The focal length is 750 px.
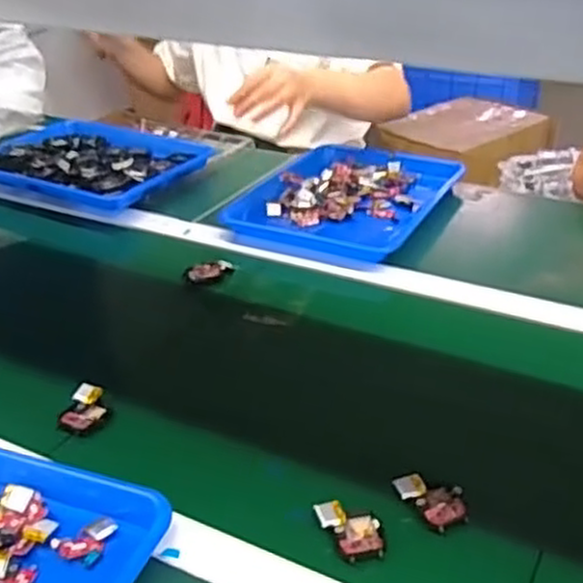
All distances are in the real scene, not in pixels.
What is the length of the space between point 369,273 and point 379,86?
348mm

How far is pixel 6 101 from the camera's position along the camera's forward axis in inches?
50.06

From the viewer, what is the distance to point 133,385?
191.9cm

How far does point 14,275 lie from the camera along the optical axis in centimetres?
186.8

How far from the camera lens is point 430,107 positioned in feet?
8.83

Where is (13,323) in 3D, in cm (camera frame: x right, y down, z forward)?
(-67.5, 7.8, 181.3)

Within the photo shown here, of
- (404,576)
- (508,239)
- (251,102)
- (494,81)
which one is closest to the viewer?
(404,576)

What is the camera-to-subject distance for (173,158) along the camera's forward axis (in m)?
1.13

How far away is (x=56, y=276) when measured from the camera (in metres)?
1.92

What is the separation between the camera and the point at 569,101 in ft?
8.46

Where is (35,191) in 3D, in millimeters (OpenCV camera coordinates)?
(-370, -144, 1093)

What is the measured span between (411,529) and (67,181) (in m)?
0.74

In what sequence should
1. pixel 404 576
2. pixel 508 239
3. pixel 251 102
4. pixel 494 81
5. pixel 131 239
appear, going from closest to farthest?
1. pixel 404 576
2. pixel 251 102
3. pixel 508 239
4. pixel 131 239
5. pixel 494 81

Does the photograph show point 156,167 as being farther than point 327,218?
Yes

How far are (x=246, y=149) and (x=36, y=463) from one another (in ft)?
2.31

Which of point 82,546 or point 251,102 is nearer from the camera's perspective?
point 82,546

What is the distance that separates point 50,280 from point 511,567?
161.0 centimetres

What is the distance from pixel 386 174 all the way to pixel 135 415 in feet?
1.81

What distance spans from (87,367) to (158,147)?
91.0 centimetres

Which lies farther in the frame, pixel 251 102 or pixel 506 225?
pixel 506 225

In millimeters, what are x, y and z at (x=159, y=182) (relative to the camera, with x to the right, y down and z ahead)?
(-184, -151, 1053)

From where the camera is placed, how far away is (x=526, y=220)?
3.322 feet

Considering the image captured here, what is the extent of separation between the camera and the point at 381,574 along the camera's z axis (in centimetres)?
52.0
